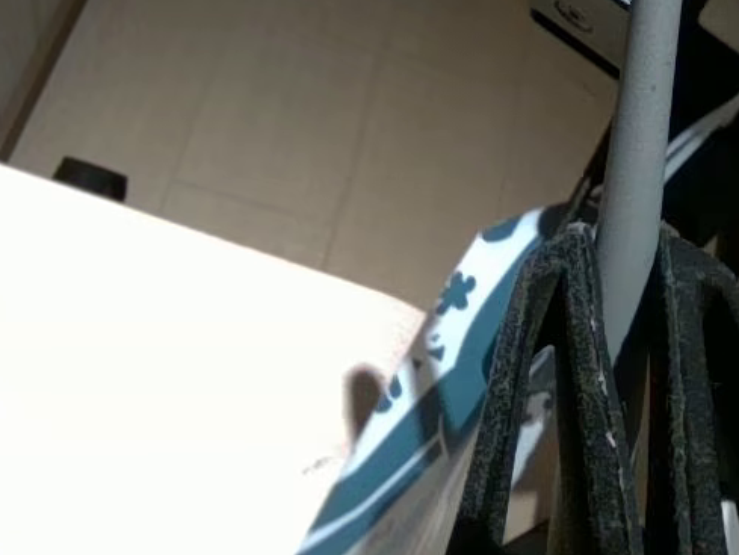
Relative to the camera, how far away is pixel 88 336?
33.4 cm

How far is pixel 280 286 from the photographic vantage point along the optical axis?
35.4 cm

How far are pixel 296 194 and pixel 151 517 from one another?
1.008 metres

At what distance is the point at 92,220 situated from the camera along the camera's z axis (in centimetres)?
35.3

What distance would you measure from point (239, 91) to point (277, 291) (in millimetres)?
1039

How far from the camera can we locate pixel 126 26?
4.464 ft

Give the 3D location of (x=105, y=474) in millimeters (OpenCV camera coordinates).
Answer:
(-78, 60, 314)

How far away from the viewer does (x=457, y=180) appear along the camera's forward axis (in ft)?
4.473

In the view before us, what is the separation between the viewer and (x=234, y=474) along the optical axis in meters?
0.320

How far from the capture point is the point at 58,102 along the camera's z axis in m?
1.289

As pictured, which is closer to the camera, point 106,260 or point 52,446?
point 52,446

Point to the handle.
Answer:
[649, 76]

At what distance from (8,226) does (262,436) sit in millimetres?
109

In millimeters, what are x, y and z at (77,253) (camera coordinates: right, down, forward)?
(-95, -7, 347)

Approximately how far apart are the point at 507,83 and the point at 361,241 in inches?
14.37

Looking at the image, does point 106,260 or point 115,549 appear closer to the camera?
point 115,549

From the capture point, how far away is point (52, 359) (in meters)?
0.328

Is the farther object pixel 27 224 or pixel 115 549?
pixel 27 224
